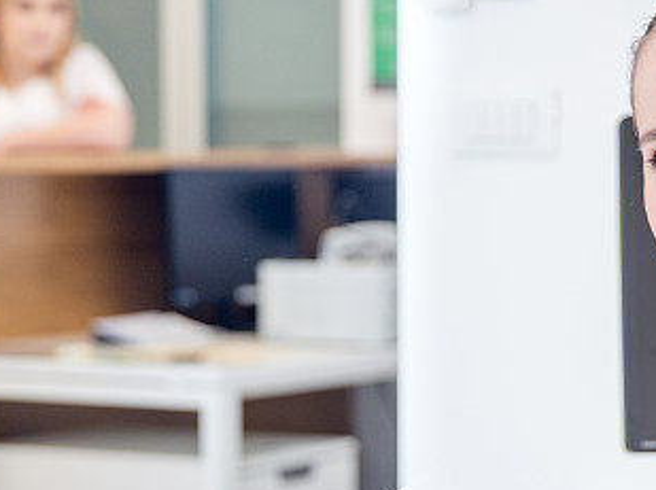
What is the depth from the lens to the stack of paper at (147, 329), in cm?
439.1
